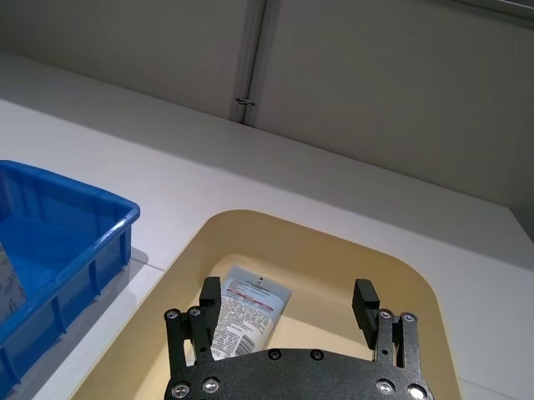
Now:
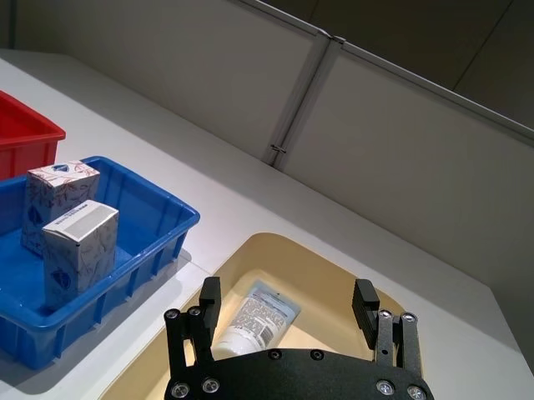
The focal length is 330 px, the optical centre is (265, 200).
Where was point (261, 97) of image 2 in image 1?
[211, 44]
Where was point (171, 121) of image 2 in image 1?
[116, 96]
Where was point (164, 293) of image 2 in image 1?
[113, 315]
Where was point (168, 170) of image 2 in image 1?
[115, 155]
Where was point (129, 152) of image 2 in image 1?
[63, 144]
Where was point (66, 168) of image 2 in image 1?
out of view
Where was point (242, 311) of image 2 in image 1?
hidden
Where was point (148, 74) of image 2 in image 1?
[78, 46]
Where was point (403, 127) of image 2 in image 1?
[382, 43]
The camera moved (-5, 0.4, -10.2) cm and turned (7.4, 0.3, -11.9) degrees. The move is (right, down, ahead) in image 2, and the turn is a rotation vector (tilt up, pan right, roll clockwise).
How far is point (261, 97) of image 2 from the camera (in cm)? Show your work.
In image 1: (211, 44)
Lens distortion: small
With the camera's turn undone = (211, 44) rotated by (-7.4, -0.3, 11.9) degrees = (239, 86)
Parallax in x = 239 - 261 = -22 px
Pixels from centre = 239 - 265 = -26 px
Depth = (focal length × move right - pixels from centre × move ahead) / parallax = (330 × (-5) - (-26) × (-10.2)) / (-22) = (-1650 - 265.2) / (-22) = -1915.2 / (-22) = 87.1 cm
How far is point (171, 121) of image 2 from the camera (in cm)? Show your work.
In image 1: (116, 96)
Lens distortion: small
With the camera's turn undone = (116, 96) rotated by (-7.4, -0.3, 11.9) degrees = (139, 114)
Parallax in x = 139 - 171 = -32 px
Pixels from centre = 139 - 265 = -126 px
Depth = (focal length × move right - pixels from centre × move ahead) / parallax = (330 × (-5) - (-126) × (-10.2)) / (-32) = (-1650 - 1285.2) / (-32) = -2935.2 / (-32) = 91.7 cm
